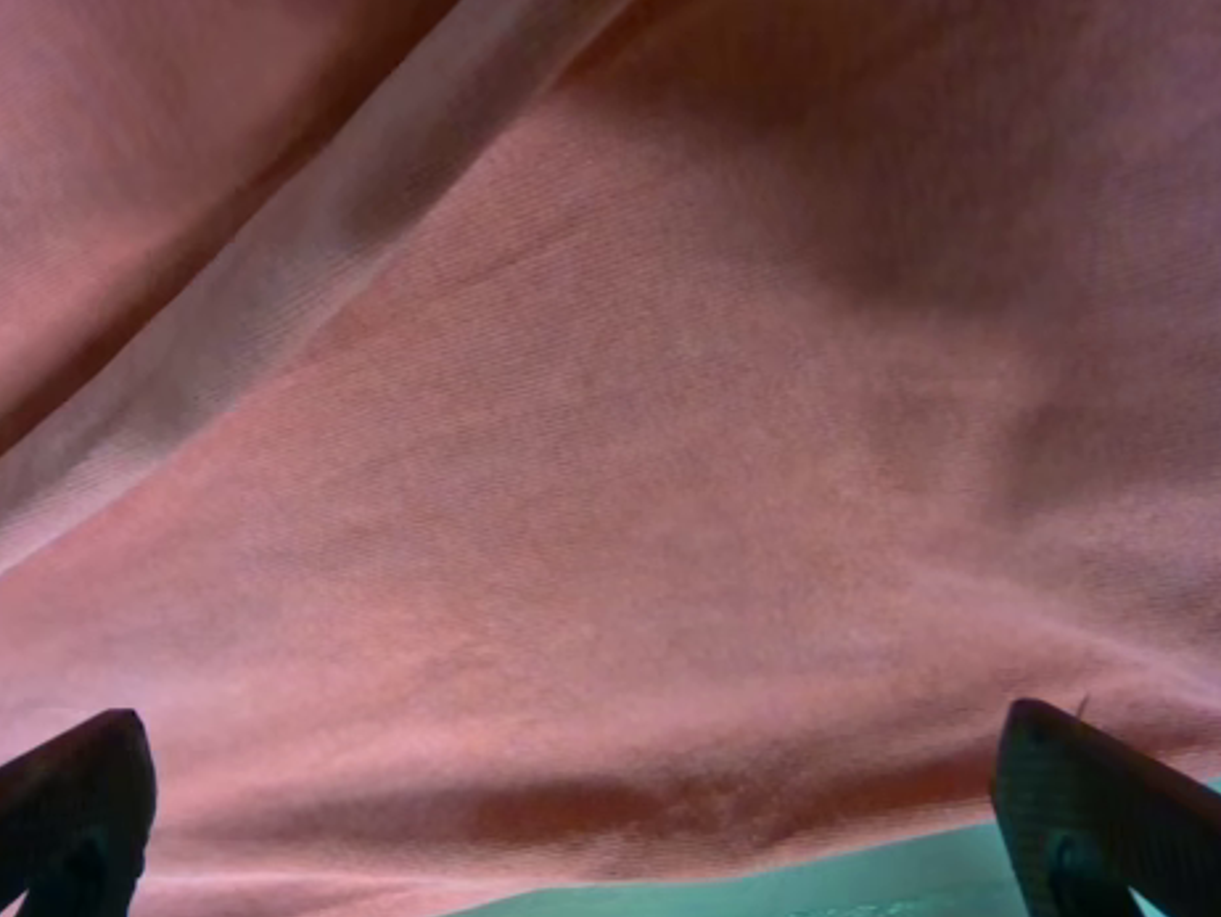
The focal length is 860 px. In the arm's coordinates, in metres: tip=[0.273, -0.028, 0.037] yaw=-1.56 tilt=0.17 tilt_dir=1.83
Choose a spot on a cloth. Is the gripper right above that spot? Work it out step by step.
Cloth: at (553, 400)
Where the gripper would land: (619, 537)
Error right in the picture ≈ -0.011 m
Error up in the picture ≈ 0.024 m
Picture right, in the arm's axes = (cos(yaw), sin(yaw)) = (cos(-1.56), sin(-1.56)) = (0.011, -1.000)
Picture up, in the arm's axes = (-sin(yaw), cos(yaw)) = (1.000, 0.011)
Move = error right · picture right + error up · picture up = -0.011 · (0.011, -1.000) + 0.024 · (1.000, 0.011) = (0.024, 0.011) m
New position = tip + move = (0.273, -0.028) + (0.024, 0.011) = (0.297, -0.017) m
Distance to move = √(0.024² + 0.011²) = 0.026 m
Lined up (within 0.02 m)? 0.026 ≥ 0.02, so no
